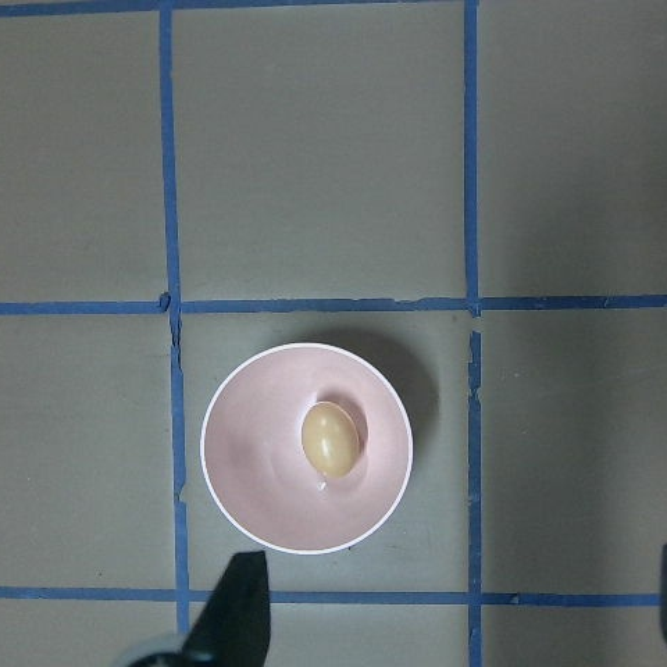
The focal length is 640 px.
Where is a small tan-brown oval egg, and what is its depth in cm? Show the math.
Position in the image: (330, 438)
Endpoints: (330, 403), (330, 477)
Span in the image = 477 − 403 = 74 px
Actual span ≈ 5.5 cm
Distance from the camera = focal length × actual span ÷ span in the image = 640 × 5.5 ÷ 74 = 47.6 cm
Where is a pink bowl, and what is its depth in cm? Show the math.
Position in the image: (264, 485)
Endpoints: (200, 448), (412, 448)
Span in the image = 412 − 200 = 212 px
Actual span ≈ 15.1 cm
Distance from the camera = focal length × actual span ÷ span in the image = 640 × 15.1 ÷ 212 = 45.6 cm
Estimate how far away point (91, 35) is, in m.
0.510
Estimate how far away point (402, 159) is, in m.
0.505
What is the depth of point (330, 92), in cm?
50.4
